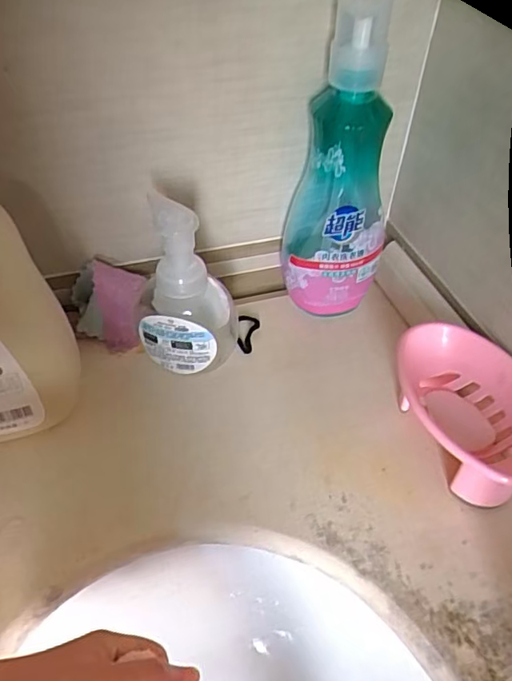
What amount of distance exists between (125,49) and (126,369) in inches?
10.89

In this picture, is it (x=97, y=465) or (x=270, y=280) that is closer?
(x=97, y=465)

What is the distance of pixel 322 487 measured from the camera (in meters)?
0.446

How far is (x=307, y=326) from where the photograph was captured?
1.895ft

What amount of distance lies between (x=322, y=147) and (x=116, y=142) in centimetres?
17.4

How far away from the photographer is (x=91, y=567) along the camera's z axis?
1.305 feet

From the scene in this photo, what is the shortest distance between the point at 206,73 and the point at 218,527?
0.358m

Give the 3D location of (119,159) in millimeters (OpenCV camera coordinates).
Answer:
(-117, -156, 468)

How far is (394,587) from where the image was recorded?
0.394m

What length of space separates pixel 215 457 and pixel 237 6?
0.356 metres

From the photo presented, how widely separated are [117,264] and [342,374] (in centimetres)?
24.8

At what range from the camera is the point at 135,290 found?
521 mm

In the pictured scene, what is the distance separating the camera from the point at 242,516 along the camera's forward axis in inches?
16.84

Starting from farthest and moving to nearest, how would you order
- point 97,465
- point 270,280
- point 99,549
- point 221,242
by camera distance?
point 270,280 > point 221,242 > point 97,465 > point 99,549

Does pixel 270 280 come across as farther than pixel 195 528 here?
Yes

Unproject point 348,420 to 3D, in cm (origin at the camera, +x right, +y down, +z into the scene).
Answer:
(8.3, 7.1, 49.5)

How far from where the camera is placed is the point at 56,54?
387mm

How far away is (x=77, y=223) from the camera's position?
50.2 cm

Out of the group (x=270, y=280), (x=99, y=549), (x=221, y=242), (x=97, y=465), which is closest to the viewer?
(x=99, y=549)

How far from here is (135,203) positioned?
0.502 metres

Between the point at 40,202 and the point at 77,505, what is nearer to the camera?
the point at 77,505

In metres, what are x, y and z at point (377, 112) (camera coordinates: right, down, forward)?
(0.100, -0.188, 0.449)

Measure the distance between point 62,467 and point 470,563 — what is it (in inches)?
12.79
